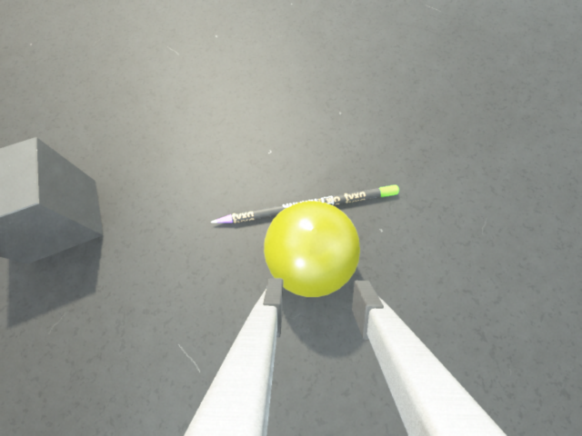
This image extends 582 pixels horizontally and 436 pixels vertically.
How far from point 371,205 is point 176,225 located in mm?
149

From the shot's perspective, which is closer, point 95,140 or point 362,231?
point 362,231

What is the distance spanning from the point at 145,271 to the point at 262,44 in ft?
0.848

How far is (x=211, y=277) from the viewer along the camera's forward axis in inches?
6.93

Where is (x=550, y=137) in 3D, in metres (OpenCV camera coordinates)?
(0.222, -0.069, 0.218)

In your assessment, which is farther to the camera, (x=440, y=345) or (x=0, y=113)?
(x=0, y=113)

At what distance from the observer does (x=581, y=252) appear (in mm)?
177

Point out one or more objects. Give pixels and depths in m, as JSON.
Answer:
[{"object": "ball", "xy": [312, 248], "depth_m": 0.125}, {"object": "pen", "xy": [330, 200], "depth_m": 0.190}, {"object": "cube", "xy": [44, 203], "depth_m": 0.147}]

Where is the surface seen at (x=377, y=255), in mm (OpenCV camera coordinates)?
(61, 27, 179)

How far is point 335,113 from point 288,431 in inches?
9.35

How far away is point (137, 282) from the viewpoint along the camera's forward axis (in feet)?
0.577

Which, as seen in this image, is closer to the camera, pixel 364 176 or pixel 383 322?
pixel 383 322

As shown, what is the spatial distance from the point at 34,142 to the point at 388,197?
243mm

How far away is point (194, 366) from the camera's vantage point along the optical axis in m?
0.154

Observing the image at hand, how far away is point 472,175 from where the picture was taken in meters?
0.204

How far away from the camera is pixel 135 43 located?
285 mm

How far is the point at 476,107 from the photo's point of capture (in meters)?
0.234

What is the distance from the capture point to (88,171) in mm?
215
